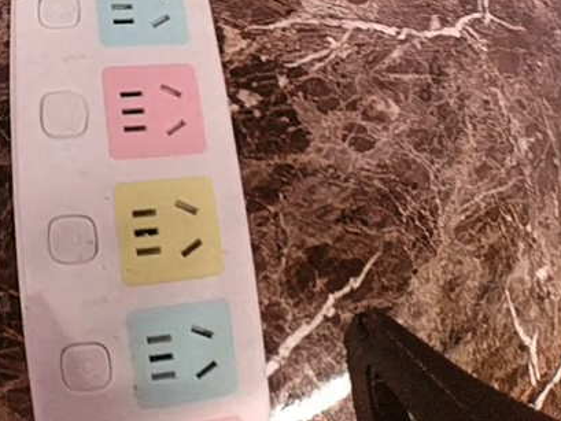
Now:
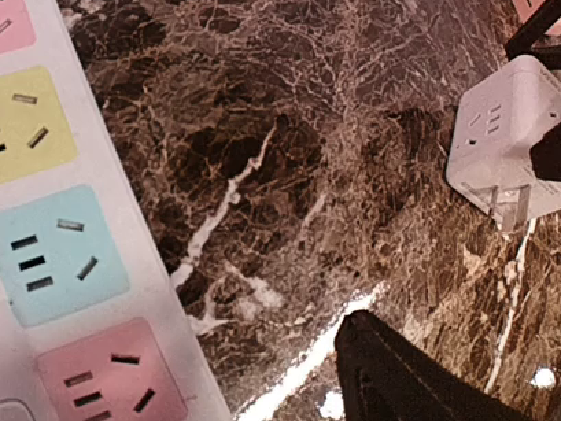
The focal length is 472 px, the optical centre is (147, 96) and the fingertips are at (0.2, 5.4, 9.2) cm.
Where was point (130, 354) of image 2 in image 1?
out of view
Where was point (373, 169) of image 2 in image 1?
[447, 304]
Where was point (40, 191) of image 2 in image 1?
[183, 297]
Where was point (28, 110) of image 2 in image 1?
[187, 219]
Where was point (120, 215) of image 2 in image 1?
[245, 331]
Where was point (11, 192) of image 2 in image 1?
[157, 294]
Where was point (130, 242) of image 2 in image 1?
[248, 354]
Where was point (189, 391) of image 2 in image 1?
out of view
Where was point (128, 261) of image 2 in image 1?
[241, 369]
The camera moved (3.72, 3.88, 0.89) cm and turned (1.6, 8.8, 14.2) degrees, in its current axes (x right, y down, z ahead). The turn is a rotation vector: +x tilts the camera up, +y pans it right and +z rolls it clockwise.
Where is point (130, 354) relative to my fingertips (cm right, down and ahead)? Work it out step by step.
Match in image 1: out of view, so can't triangulate
Depth ≈ 11.7 cm
Right of the camera ≈ -0.5 cm
Down from the camera ≈ 7.1 cm
From the fingertips = (right, down, depth) − fingertips = (-0.5, 7.1, 11.7) − (0.2, 5.4, 9.2) = (-0.7, 1.7, 2.5) cm
Would the fingertips close on that exact spot? no
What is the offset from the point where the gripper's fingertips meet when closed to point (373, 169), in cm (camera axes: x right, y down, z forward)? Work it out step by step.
Match in image 1: (447, 304)
Lens distortion: too large to triangulate
Depth ≈ 19.4 cm
Right of the camera ≈ 10.2 cm
Down from the camera ≈ 3.3 cm
From the fingertips = (right, down, depth) − fingertips = (10.2, 3.3, 19.4) − (0.2, 5.4, 9.2) = (10.0, -2.1, 10.2) cm
Would the fingertips close on that exact spot? no
